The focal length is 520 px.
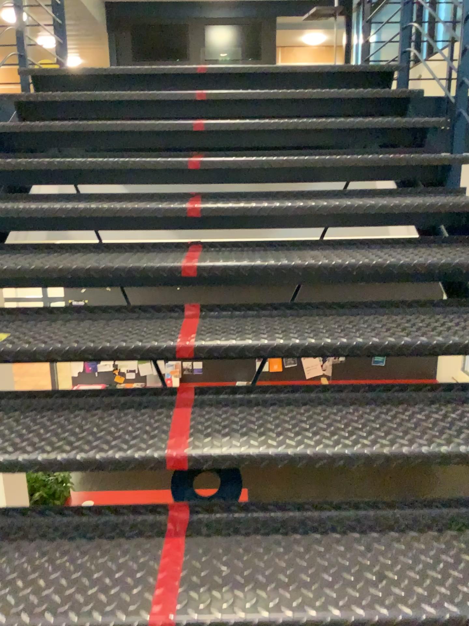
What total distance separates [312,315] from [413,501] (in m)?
0.63

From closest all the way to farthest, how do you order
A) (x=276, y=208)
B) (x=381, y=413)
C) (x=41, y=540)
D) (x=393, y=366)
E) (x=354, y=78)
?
(x=41, y=540)
(x=381, y=413)
(x=393, y=366)
(x=276, y=208)
(x=354, y=78)

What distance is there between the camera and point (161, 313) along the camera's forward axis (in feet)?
5.56

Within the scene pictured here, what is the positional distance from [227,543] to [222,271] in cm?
85

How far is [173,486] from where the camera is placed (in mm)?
1246

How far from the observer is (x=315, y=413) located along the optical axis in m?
1.37

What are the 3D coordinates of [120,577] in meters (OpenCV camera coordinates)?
(-0.23, 0.54, 1.04)

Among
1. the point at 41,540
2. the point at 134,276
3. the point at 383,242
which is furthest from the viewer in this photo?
the point at 383,242

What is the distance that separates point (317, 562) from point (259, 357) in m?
0.55

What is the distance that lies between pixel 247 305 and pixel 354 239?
542mm

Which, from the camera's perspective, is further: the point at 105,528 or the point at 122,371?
the point at 122,371

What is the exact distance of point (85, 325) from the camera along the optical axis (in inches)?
63.2

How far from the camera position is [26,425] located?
4.34 feet

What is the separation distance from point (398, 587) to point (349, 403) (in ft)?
1.64

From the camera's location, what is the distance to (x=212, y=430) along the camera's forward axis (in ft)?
4.22

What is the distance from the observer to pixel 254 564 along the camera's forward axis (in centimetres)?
106

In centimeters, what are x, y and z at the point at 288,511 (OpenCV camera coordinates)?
(13, 48, 123)

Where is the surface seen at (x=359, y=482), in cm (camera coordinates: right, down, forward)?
(30, 41, 122)

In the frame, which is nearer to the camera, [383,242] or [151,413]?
[151,413]

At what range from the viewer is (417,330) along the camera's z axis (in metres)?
1.56

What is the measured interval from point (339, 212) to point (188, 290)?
0.75m

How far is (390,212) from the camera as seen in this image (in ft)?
6.82

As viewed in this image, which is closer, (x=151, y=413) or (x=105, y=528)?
(x=105, y=528)
